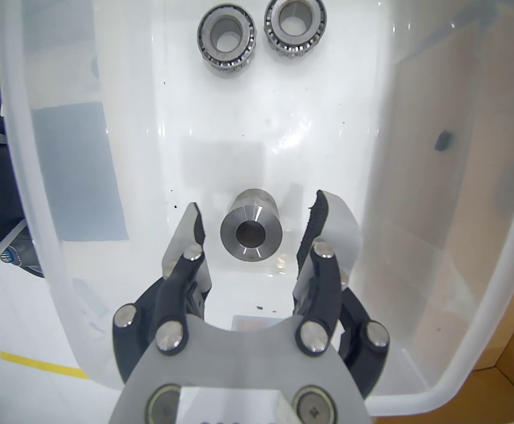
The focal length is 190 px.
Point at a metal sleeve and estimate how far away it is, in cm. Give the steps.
Pixel: (250, 235)
Edge pixels: (220, 232), (278, 219)
Size in the image = sqrt((278 - 220)**2 + (232 - 219)**2) = 59 px
Real size ~ 3.6 cm
Depth = focal length * real size / size in the image = 190 * 3.6 / 59 = 11.6 cm
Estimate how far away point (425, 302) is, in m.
0.10
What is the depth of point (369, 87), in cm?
12.9
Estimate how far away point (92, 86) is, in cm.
14.5
